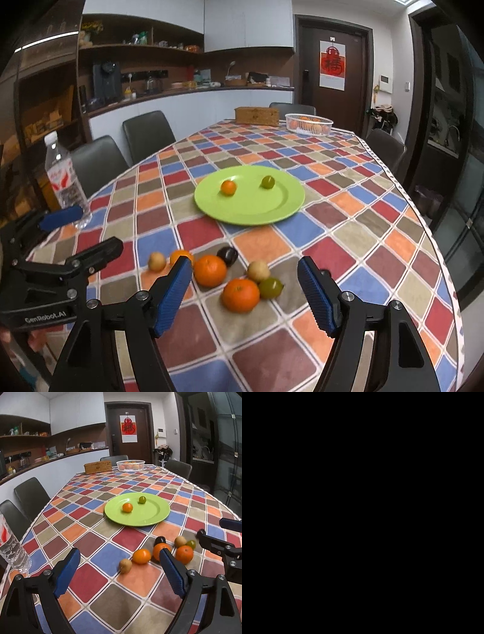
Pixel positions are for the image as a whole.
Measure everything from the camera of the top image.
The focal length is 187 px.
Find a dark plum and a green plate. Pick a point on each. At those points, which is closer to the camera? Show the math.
Dark plum: at (227, 255), depth ≈ 23.5 cm
Green plate: at (273, 211), depth ≈ 32.0 cm
Compare the depths: 23.5 < 32.0
Closer: dark plum
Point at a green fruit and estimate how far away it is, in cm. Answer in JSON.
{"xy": [271, 288], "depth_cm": 19.3}
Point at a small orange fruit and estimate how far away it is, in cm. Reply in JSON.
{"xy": [227, 187], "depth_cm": 36.1}
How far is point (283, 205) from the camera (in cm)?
34.0
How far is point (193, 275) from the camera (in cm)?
23.0
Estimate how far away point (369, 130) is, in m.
1.751
